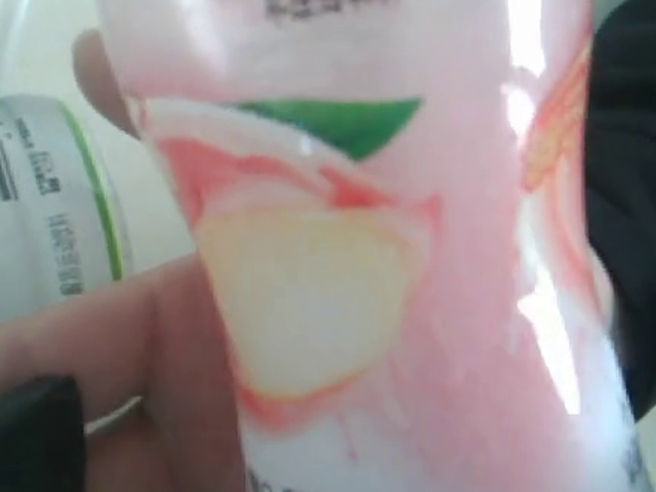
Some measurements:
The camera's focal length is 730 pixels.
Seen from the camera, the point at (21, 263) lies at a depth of 15 centimeters.
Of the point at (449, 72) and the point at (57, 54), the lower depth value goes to the point at (449, 72).
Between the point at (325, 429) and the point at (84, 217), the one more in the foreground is the point at (325, 429).
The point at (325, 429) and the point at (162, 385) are 5 centimeters apart.
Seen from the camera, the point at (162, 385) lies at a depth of 13 centimeters.
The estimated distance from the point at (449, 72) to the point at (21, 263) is 10 centimeters.
